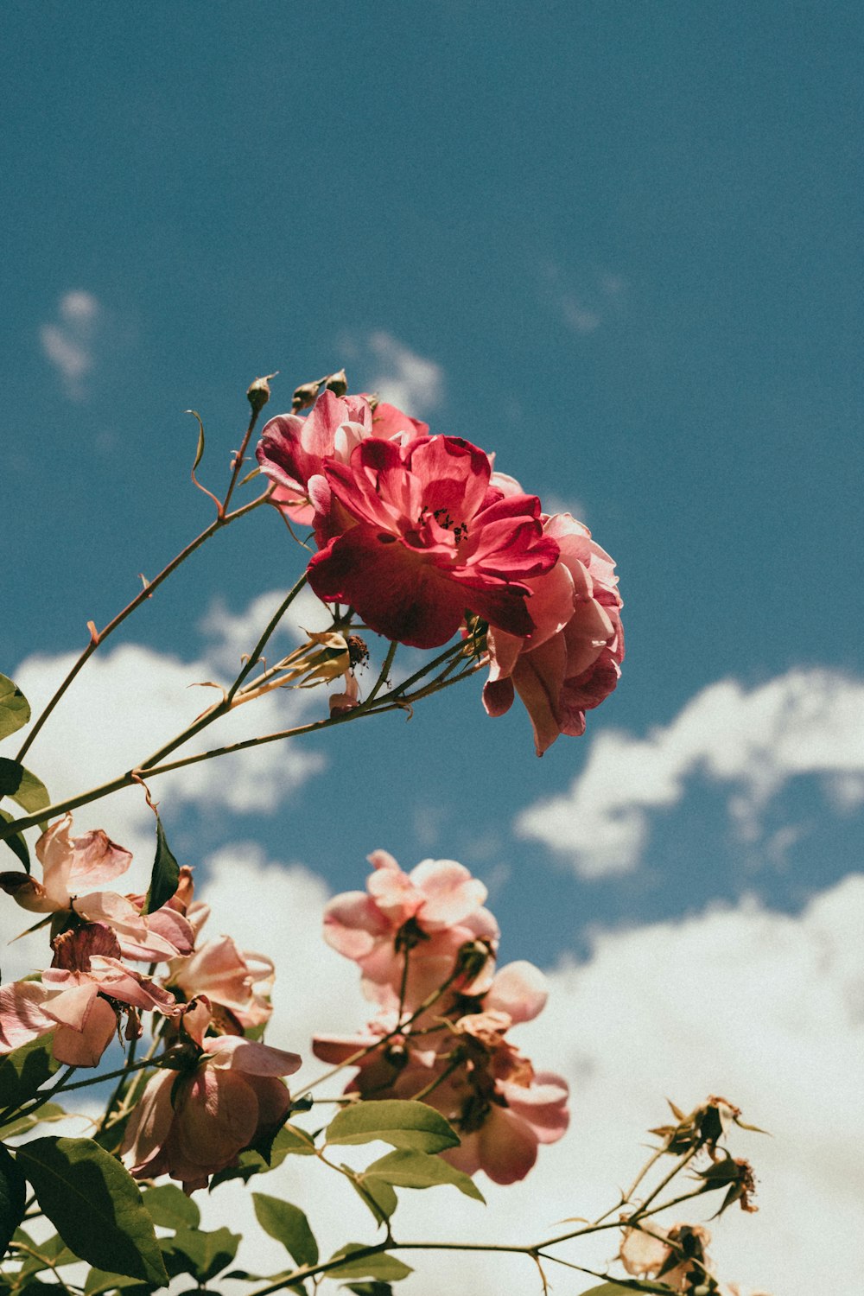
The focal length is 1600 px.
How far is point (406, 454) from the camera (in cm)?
43.3
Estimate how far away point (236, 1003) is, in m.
0.500
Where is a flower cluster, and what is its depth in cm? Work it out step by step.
Position in the image: (449, 555)
Opposite edges: (276, 417), (615, 682)
Apparent span = √((615 - 276)² + (682 - 417)²) = 430 px
Physical span ≈ 11.6 cm
Distance from the camera = focal length × physical span / apparent span = 1600 × 11.6 / 430 = 43.2 cm
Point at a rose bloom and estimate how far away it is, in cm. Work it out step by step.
Position in the image: (425, 541)
Opposite edges: (314, 502), (539, 574)
Apparent span = √((539 - 314)² + (574 - 502)²) = 236 px
Physical span ≈ 6.3 cm
Distance from the camera = focal length × physical span / apparent span = 1600 × 6.3 / 236 = 42.7 cm
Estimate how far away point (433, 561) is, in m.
0.415
